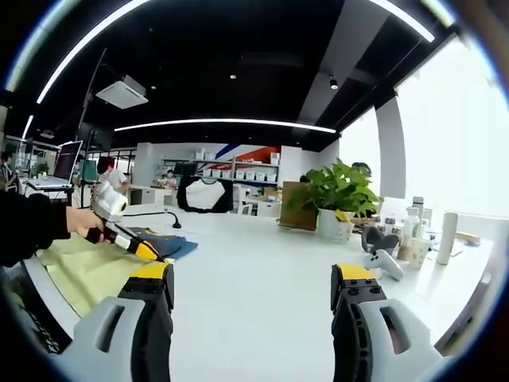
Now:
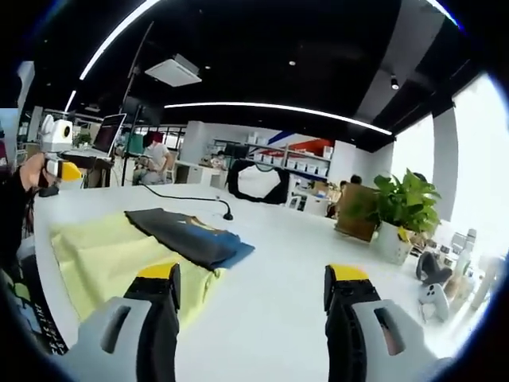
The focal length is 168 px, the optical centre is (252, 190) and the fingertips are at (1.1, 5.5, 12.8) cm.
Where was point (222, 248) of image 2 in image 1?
[170, 247]
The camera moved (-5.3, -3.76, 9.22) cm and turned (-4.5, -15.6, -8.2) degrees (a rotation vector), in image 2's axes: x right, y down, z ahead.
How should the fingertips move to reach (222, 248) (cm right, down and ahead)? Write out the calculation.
Match in image 1: (170, 247)
Lens distortion: too large to triangulate
Depth: about 36.0 cm
Right of the camera: about -6.9 cm
Down from the camera: about 13.2 cm
Offset = (right, down, depth) - fingertips = (-6.9, 13.2, 36.0) - (1.1, 5.5, 12.8) = (-8.0, 7.7, 23.2) cm
Between the fingers? no
